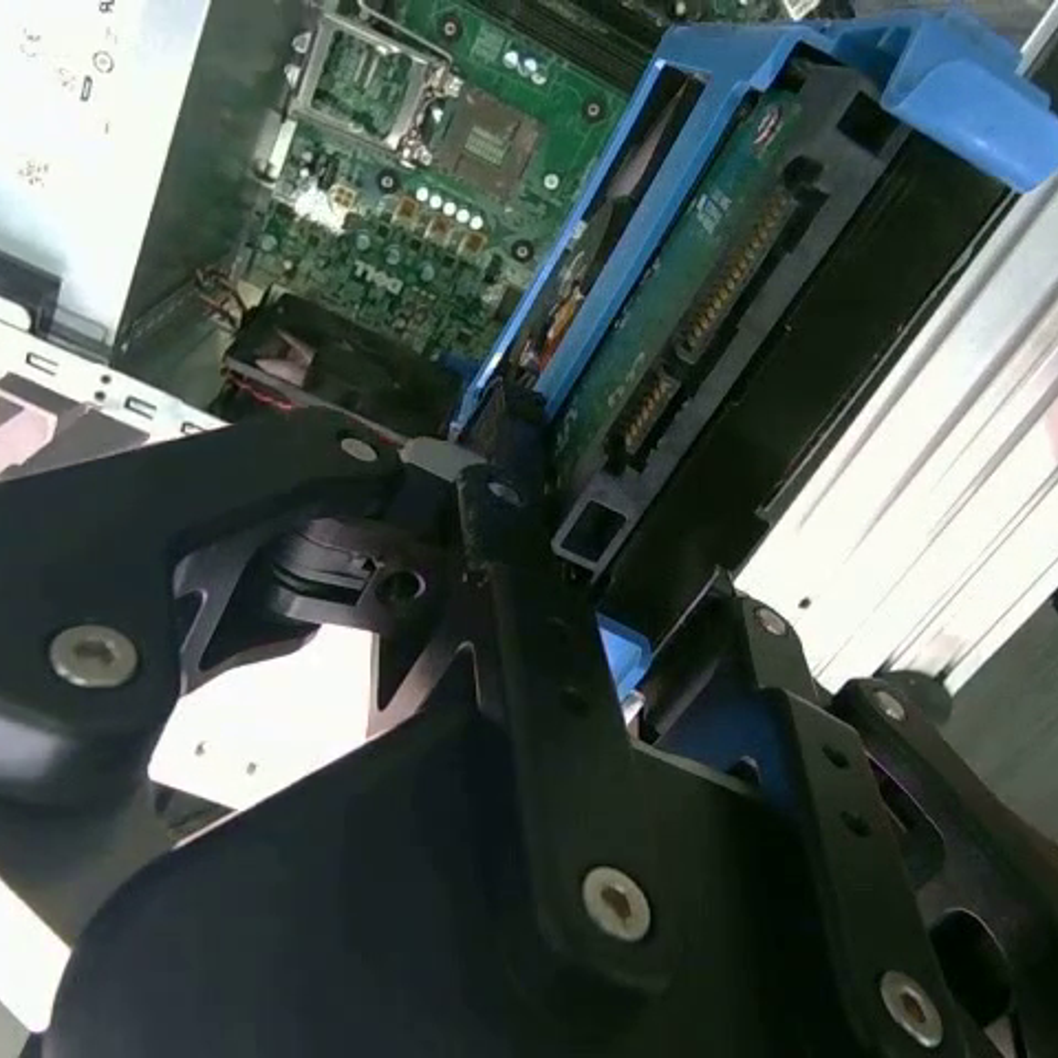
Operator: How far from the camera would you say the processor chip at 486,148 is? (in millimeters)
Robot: Around 423mm
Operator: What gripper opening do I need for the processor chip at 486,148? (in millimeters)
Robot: Around 43mm
